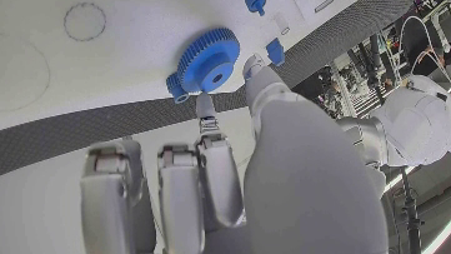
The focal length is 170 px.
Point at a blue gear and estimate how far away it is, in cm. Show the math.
Location: (210, 63)
Endpoints: (183, 87), (234, 36)
Apparent size = √((234 − 183)² + (87 − 36)²) = 72 px
Real size ≈ 5.6 cm
Depth = focal length × real size ÷ apparent size = 170 × 5.6 ÷ 72 = 13.2 cm
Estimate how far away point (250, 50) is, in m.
0.193
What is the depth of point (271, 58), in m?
0.199
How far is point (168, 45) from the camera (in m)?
0.113
